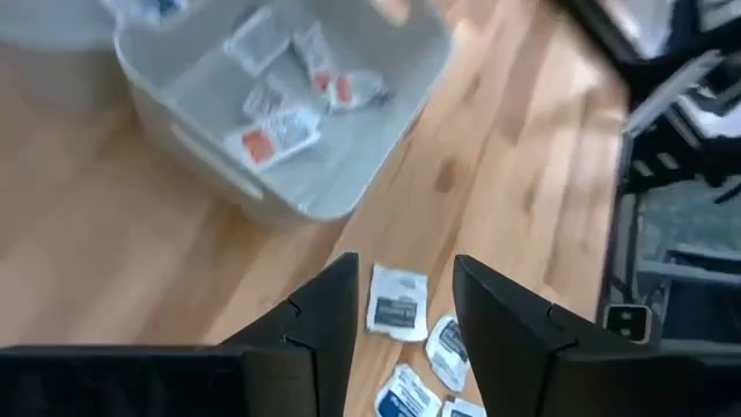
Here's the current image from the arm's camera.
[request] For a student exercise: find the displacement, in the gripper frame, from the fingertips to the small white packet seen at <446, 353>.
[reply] Right by 0.049 meters / down by 0.158 meters / forward by 0.151 meters.
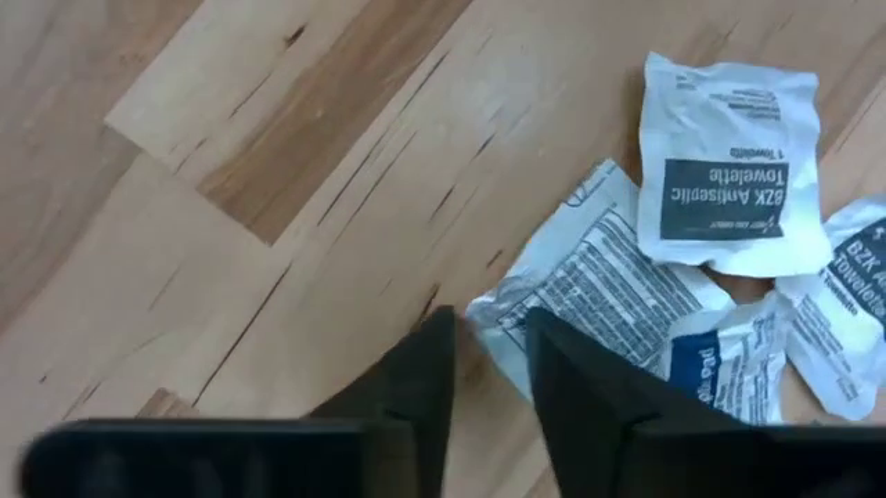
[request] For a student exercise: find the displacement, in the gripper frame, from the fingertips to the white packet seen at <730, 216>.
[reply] Right by 0.050 meters / up by 0.031 meters / back by 0.006 meters.
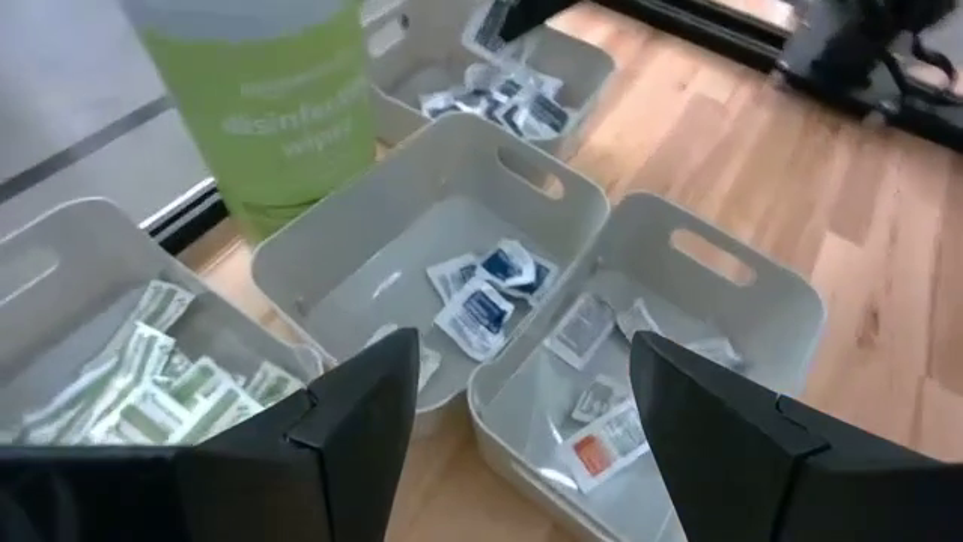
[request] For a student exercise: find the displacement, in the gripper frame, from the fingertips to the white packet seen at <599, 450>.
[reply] Right by 0.060 meters / down by 0.148 meters / forward by 0.148 meters.
